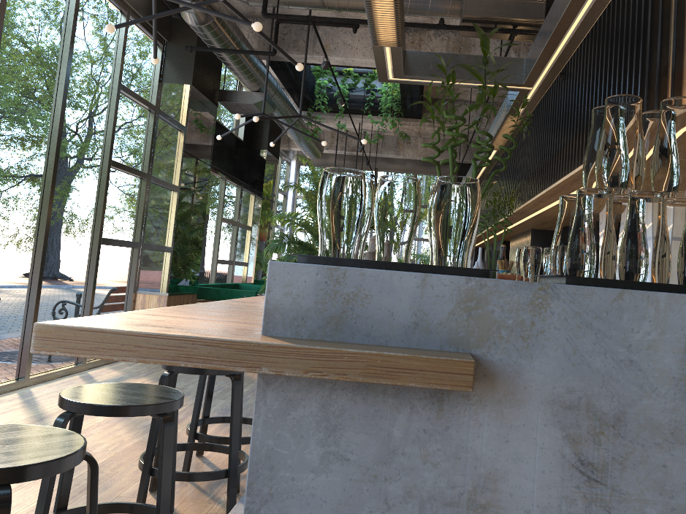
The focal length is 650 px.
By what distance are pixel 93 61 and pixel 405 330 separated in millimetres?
6068

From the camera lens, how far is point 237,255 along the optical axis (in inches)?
464

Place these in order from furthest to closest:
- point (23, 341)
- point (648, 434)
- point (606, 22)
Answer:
point (23, 341)
point (606, 22)
point (648, 434)

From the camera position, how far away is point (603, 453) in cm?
126

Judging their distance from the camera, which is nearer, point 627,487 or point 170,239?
point 627,487

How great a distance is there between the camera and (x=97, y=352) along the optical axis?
4.10 ft

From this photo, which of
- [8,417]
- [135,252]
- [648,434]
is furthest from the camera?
[135,252]

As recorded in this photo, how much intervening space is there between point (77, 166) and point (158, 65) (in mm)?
2070

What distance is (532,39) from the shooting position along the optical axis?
5427 millimetres

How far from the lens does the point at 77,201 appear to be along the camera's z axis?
6433mm

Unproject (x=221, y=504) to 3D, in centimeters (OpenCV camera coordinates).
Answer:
(-59, 122, 336)

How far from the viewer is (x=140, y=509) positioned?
2636mm

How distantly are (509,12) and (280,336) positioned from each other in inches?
178

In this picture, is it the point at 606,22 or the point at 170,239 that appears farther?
the point at 170,239

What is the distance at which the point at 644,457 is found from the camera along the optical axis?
1248 mm

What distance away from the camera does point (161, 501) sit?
7.36 ft

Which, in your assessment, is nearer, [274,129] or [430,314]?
[430,314]

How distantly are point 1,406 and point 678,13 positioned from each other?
5.18m

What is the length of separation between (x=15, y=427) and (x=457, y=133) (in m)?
2.18

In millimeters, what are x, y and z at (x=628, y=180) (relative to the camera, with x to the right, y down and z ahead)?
(600, -159, 1315)

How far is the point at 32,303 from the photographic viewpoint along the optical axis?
19.1ft

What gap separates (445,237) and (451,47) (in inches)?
295

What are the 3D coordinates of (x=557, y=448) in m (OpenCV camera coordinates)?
(0.42, 0.37, 1.27)
